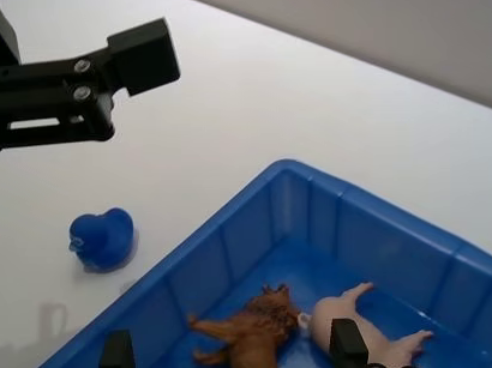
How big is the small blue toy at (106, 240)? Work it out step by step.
Actual size ≈ 4.8 cm
Opposite edges: (70, 249), (133, 235)
Size in the image = √((133 - 70)² + (249 - 235)²) = 65 px
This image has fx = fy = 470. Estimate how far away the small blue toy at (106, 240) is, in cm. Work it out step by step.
Distance from the camera = focal length × actual size / size in the image = 470 × 4.8 / 65 = 34.7 cm
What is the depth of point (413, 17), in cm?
44.4
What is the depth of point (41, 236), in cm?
40.6
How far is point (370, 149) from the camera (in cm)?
41.7
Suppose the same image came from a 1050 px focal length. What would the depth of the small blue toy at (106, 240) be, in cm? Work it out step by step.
Distance from the camera = focal length × actual size / size in the image = 1050 × 4.8 / 65 = 77.5 cm
